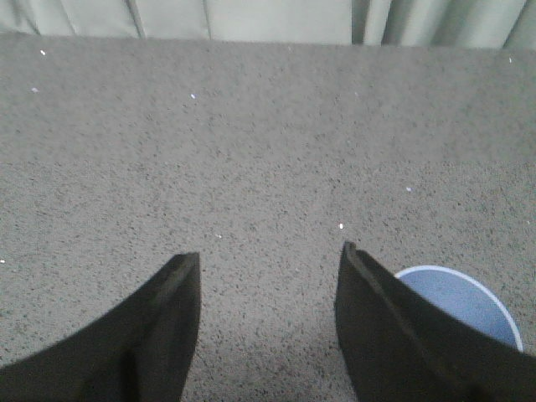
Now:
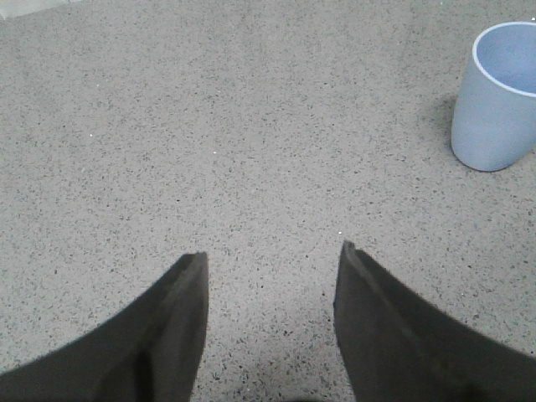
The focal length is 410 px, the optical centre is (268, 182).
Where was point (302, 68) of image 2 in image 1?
[436, 178]
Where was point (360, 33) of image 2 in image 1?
[504, 159]
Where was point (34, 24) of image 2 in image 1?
[170, 48]
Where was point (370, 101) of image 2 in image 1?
[508, 242]
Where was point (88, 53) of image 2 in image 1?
[216, 94]
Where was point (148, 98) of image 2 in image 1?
[267, 161]
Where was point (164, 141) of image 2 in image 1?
[275, 216]
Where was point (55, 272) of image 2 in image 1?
hidden
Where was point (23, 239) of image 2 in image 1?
[111, 280]
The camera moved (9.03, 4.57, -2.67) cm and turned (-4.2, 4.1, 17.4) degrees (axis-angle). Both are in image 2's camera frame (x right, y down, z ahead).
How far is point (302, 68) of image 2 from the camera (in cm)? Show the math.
In image 1: (436, 178)
Lens distortion: small
With the camera's turn undone = (436, 178) rotated by (4.2, -4.1, -17.4) degrees = (391, 104)
Parallax in x = 391 - 302 = 89 px
Pixels from centre = 391 - 268 = 123 px
Depth = (focal length · move right - pixels from centre · move ahead) / parallax = (410 · 9.03 - 123 · (-2.67)) / 89 = (3702.3 - (-328.41)) / 89 = 4030.71 / 89 = 45.3 cm
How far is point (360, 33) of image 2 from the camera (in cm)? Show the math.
In image 1: (504, 159)
Lens distortion: small
With the camera's turn undone = (504, 159) rotated by (4.2, -4.1, -17.4) degrees = (448, 67)
Parallax in x = 448 - 360 = 88 px
Pixels from centre = 448 - 268 = 180 px
Depth = (focal length · move right - pixels from centre · move ahead) / parallax = (410 · 9.03 - 180 · (-2.67)) / 88 = (3702.3 - (-480.6)) / 88 = 4182.9 / 88 = 47.5 cm
